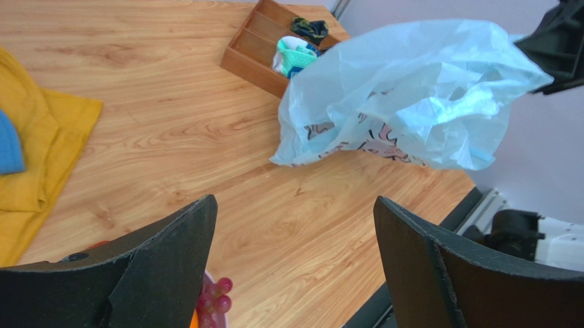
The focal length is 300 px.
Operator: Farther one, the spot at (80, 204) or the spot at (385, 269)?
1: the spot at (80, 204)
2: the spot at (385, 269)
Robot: 1
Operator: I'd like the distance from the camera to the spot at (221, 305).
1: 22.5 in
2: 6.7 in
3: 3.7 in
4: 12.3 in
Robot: 4
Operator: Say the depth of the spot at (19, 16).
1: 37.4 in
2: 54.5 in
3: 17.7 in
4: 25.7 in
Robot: 3
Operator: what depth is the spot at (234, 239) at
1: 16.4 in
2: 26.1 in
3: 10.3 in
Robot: 1
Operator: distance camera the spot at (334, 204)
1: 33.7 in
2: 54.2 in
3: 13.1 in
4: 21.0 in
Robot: 4
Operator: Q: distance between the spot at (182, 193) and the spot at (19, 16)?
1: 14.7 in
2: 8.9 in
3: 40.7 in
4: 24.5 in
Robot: 1
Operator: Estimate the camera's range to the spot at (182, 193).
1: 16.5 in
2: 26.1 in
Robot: 1
